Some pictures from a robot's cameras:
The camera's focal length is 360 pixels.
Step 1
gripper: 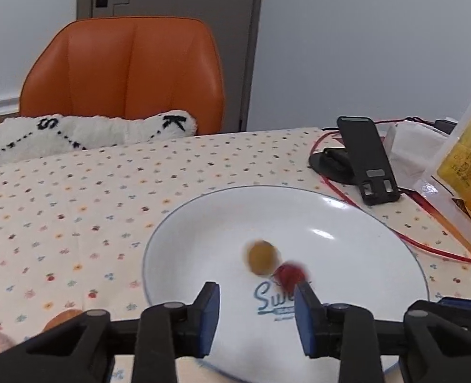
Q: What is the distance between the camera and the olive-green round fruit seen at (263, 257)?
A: 27.3 cm
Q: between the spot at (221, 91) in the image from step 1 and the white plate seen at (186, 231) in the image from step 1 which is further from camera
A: the spot at (221, 91) in the image from step 1
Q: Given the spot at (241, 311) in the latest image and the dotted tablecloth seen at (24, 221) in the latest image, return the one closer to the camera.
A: the spot at (241, 311) in the latest image
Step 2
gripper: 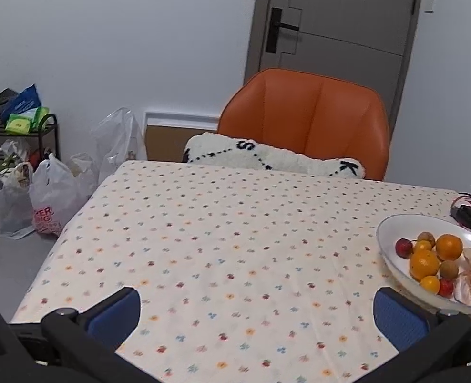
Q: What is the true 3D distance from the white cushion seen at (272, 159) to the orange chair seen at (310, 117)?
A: 19.1 cm
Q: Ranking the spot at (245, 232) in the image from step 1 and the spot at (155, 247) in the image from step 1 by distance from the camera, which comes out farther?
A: the spot at (245, 232) in the image from step 1
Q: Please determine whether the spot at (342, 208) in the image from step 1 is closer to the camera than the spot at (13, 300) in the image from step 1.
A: nope
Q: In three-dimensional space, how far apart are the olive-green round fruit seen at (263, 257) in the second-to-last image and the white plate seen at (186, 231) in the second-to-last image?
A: 6.4 cm
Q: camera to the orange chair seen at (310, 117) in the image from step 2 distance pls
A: 98.2 cm
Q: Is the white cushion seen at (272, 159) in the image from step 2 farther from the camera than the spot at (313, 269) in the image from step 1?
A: yep
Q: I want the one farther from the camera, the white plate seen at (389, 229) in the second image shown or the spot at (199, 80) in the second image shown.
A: the spot at (199, 80) in the second image shown
